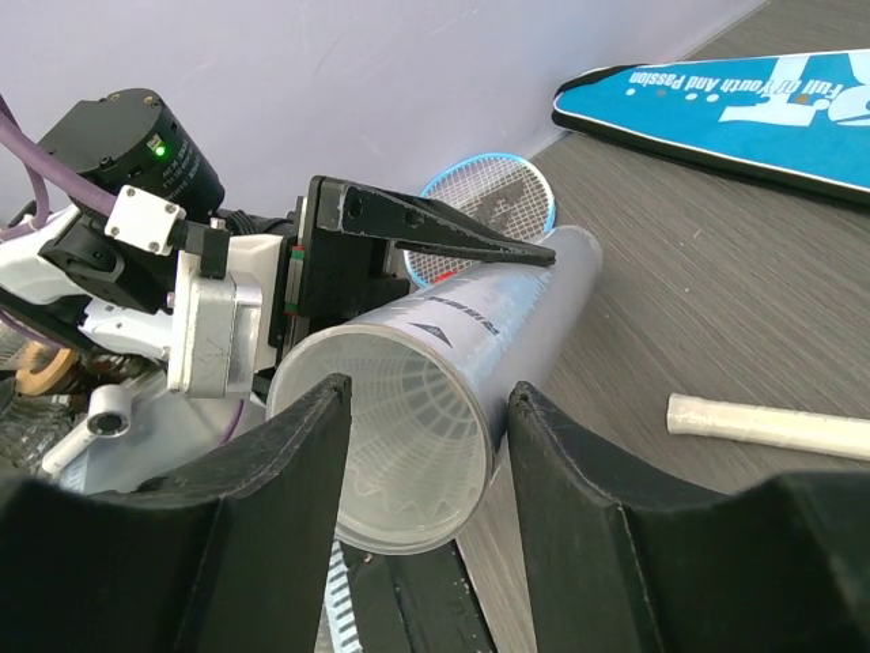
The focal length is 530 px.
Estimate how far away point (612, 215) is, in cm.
56.7
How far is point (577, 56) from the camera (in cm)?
69.5
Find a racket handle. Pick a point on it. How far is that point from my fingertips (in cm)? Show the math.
Where the fingertips would meet: at (427, 390), depth: about 14.9 cm
Racket handle: at (793, 429), depth: about 36.0 cm
Ahead = object depth - fingertip depth = 36.0 - 14.9 = 21.1 cm
Right of the fingertips: about 24.6 cm
Down from the fingertips: about 5.2 cm
Straight-line distance = sqrt(ahead^2 + right^2 + down^2) = sqrt(21.1^2 + 24.6^2 + 5.2^2) = 32.8 cm
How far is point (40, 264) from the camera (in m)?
0.39
